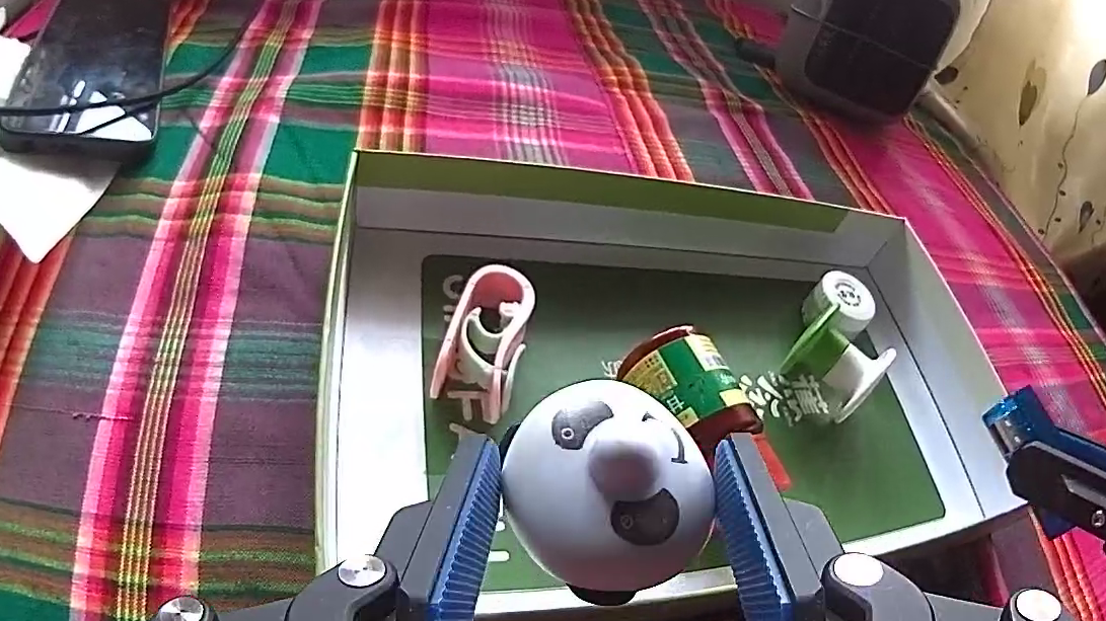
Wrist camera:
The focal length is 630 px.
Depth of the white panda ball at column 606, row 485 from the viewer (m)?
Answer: In camera coordinates, the white panda ball at column 606, row 485 has a depth of 0.106 m.
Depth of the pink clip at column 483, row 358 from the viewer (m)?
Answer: In camera coordinates, the pink clip at column 483, row 358 has a depth of 0.185 m.
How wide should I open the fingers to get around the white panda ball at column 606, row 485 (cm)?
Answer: The white panda ball at column 606, row 485 measures 3.7 cm across.
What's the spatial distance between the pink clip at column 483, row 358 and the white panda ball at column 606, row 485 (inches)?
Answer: In the real scene, the pink clip at column 483, row 358 and the white panda ball at column 606, row 485 are separated by 3.5 in, point to point.
